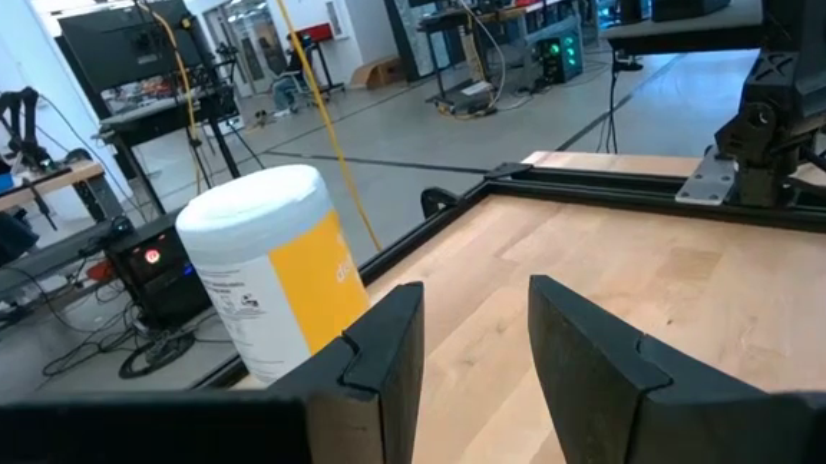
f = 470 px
lateral correction for the white-lidded yellow canister at column 273, row 290 ... left
the white-lidded yellow canister at column 273, row 290 camera range ... 307 millimetres
